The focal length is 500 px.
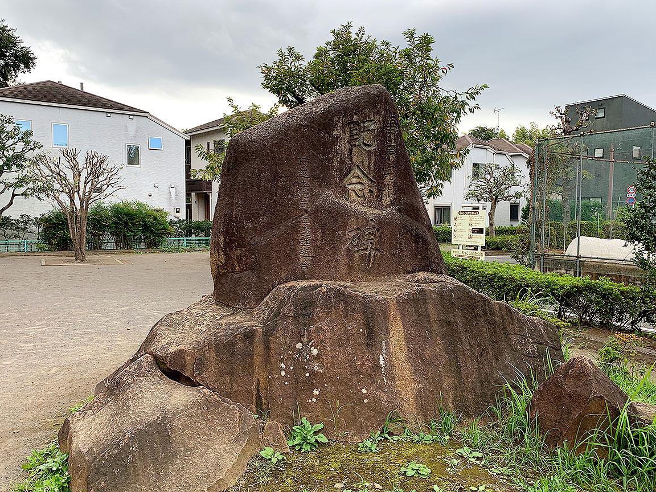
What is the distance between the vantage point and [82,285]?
12.7m

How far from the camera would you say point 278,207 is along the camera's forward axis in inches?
173

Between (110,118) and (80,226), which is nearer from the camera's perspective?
(80,226)

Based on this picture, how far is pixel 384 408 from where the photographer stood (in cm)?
379

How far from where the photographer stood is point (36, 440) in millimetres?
4121

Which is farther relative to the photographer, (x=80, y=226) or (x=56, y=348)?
(x=80, y=226)

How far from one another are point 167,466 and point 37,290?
10521 mm

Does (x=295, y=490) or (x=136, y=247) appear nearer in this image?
(x=295, y=490)

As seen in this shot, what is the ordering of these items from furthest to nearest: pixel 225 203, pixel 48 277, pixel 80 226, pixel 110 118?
1. pixel 110 118
2. pixel 80 226
3. pixel 48 277
4. pixel 225 203

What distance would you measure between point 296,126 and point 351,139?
1.73 ft

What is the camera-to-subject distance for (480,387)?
161 inches

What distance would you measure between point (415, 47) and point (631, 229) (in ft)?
16.6

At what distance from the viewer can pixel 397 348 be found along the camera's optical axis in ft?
12.8

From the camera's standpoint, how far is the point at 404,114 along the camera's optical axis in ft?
31.8

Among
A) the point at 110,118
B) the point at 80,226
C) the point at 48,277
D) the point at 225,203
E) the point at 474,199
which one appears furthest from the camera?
the point at 474,199

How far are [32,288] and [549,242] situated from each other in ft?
39.0

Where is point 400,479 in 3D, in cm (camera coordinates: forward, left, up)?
(311, -45, -144)

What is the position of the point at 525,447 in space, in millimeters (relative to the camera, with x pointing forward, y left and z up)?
(3432, -1355, -1377)

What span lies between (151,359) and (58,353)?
12.0ft

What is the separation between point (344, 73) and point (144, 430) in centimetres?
828

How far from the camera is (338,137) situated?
4569 mm

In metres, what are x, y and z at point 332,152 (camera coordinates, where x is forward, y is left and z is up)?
(4.56, -0.04, 0.84)

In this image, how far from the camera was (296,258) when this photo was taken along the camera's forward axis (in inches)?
172
